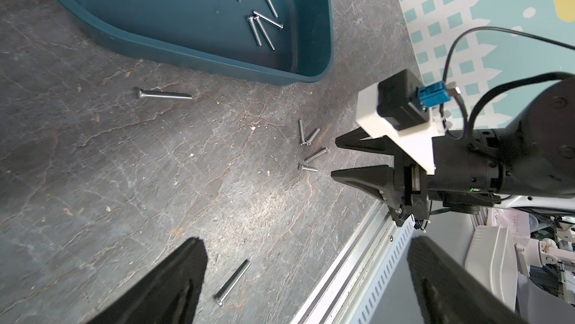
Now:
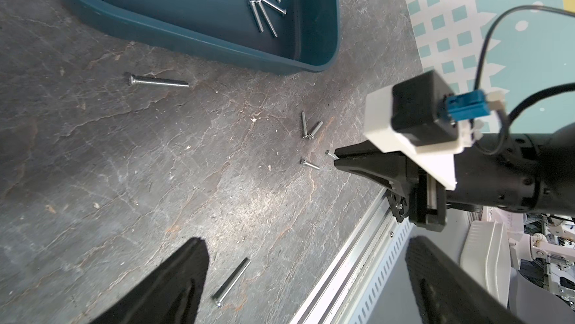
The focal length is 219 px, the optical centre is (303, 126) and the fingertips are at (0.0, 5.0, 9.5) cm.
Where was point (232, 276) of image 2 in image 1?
[233, 277]
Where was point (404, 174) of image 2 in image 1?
[391, 183]
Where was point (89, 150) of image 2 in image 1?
[102, 158]
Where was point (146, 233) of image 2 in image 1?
[153, 234]
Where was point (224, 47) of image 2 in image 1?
[224, 63]
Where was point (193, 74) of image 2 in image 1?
[195, 87]
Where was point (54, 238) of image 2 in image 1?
[70, 239]
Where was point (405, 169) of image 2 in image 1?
[393, 178]
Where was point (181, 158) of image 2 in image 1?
[185, 165]
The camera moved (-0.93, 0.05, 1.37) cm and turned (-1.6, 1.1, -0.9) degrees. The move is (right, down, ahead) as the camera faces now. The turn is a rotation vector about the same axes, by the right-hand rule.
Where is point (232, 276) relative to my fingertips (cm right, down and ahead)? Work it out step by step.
Match in image 1: (233, 277)
Lens distortion: small
With the camera's turn undone = (233, 277) rotated by (1.6, -1.1, 0.9) degrees = (227, 268)
Parallax in y = 268 - 276 = -8 px, too small to triangulate
Estimated depth ≈ 21.3 cm
Right of the camera ≈ -6.9 cm
Down from the camera ≈ 13.6 cm
Offset = (right, down, depth) - fingertips = (-6.9, 13.6, 21.3) - (0.0, 5.0, 9.5) = (-6.9, 8.6, 11.8) cm
Between the fingers? no
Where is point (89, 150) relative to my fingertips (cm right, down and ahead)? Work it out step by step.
Match in image 1: (102, 158)
Lens distortion: small
With the camera's turn undone = (102, 158) rotated by (1.6, -1.1, 0.9) degrees = (94, 149)
Parallax in x = 94 - 89 = 5 px, too small to triangulate
Estimated depth ≈ 15.6 cm
Right of the camera = (x - centre x) * depth / focal length = (89 - 303) * 15.6 / 219 = -15.2 cm
Down from the camera = (y - centre y) * depth / focal length = (150 - 126) * 15.6 / 219 = 1.7 cm
Offset = (right, down, depth) - fingertips = (-15.2, 1.7, 15.6) - (0.0, 5.0, 9.5) = (-15.2, -3.3, 6.1) cm
Between the fingers? no
